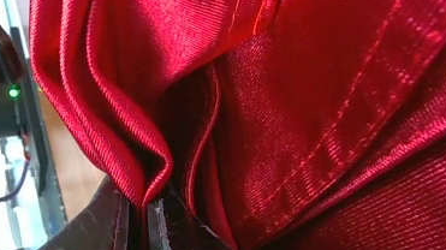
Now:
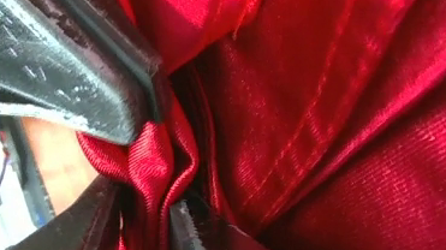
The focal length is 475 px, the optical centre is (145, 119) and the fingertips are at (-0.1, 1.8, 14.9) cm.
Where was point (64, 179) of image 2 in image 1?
[81, 190]
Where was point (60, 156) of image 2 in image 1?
[79, 168]
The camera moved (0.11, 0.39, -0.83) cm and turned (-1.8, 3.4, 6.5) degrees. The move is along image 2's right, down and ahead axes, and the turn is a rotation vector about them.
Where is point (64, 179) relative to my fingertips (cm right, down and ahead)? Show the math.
Same point in image 1: (81, 190)
Lens distortion: small
With the camera's turn undone = (81, 190) rotated by (1.8, -3.4, -6.5) degrees = (60, 184)
Disparity in y = 184 - 179 = 5 px, too small to triangulate
Estimated depth: about 33.5 cm
Right of the camera = (x - centre x) * depth / focal length = (64 - 145) * 33.5 / 475 = -5.7 cm
Down from the camera = (y - centre y) * depth / focal length = (179 - 119) * 33.5 / 475 = 4.2 cm
From the fingertips = (right, down, depth) - fingertips = (-5.7, 4.2, 33.5) - (-0.1, 1.8, 14.9) = (-5.6, 2.4, 18.6) cm
Would closing now pinch that exact spot? no
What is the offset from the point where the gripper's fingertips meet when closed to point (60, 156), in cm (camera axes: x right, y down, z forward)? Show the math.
Same point in image 1: (79, 168)
Lens distortion: small
With the camera's turn undone = (79, 168) rotated by (1.8, -3.4, -6.5) degrees = (55, 162)
Disparity in y = 162 - 156 = 6 px, too small to triangulate
Estimated depth: about 33.2 cm
Right of the camera = (x - centre x) * depth / focal length = (60 - 145) * 33.2 / 475 = -5.9 cm
Down from the camera = (y - centre y) * depth / focal length = (156 - 119) * 33.2 / 475 = 2.6 cm
From the fingertips = (right, down, depth) - fingertips = (-5.9, 2.6, 33.2) - (-0.1, 1.8, 14.9) = (-5.8, 0.8, 18.3) cm
Would closing now pinch that exact spot? no
